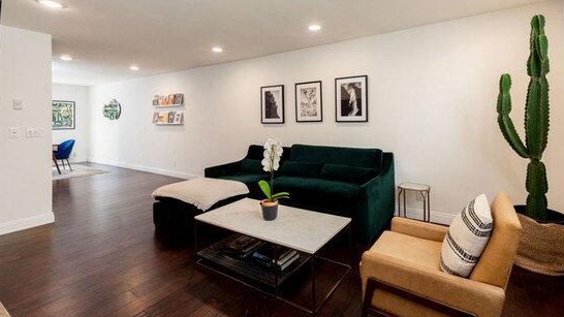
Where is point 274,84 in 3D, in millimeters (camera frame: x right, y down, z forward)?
(-114, -1273, 4921)

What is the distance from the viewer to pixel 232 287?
221 centimetres

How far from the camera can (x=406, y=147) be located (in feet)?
11.9

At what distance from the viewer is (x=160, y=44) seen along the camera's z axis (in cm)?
437

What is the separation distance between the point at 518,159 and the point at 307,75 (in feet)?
9.74

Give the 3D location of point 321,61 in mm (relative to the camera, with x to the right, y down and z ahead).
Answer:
(619, -1469, 4302)

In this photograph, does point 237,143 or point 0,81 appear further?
point 237,143

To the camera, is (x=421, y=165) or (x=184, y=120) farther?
(x=184, y=120)

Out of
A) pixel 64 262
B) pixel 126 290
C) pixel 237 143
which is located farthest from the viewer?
pixel 237 143

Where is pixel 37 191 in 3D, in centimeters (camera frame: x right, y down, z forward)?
(-302, 42, 375)

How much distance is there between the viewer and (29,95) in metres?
3.64

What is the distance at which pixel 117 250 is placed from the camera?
9.62ft

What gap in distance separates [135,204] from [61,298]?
8.14 feet

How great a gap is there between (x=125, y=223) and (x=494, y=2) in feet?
15.8

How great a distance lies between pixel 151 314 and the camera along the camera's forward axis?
1932mm

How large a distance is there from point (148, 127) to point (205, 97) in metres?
2.16

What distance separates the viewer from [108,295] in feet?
7.10

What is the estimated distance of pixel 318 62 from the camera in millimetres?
4340

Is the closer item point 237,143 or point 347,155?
point 347,155

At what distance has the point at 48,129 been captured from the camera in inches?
150

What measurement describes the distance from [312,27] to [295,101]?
133cm

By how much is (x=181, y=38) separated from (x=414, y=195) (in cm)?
381

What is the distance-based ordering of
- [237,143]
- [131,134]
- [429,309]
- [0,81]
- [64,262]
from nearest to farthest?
[429,309] < [64,262] < [0,81] < [237,143] < [131,134]
